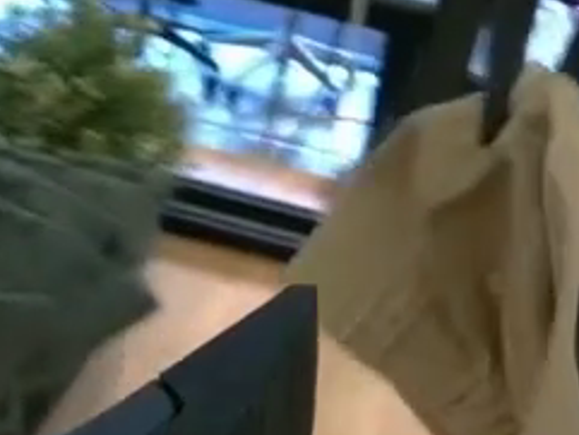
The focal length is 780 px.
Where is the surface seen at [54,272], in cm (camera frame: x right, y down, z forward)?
(-11.7, 2.7, 40.4)

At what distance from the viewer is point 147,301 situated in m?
0.416

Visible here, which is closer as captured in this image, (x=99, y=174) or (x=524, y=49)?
(x=524, y=49)

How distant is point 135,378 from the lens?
22.57 inches

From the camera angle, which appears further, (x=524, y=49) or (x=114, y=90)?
(x=114, y=90)

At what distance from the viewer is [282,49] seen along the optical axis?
3.138 metres

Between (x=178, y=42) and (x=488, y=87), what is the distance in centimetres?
295.7

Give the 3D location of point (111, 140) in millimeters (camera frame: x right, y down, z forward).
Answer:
(-124, -55, 560)

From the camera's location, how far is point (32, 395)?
1.300ft

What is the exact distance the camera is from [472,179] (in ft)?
0.706

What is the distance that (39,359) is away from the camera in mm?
385

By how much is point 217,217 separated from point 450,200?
1.768ft

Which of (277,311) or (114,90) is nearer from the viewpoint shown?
(277,311)

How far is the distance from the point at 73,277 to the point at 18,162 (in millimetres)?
97

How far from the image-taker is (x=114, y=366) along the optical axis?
22.79 inches

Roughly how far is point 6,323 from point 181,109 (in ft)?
0.996

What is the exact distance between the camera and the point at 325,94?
2926 mm

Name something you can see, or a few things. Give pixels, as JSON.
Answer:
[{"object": "hat", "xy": [488, 287]}]
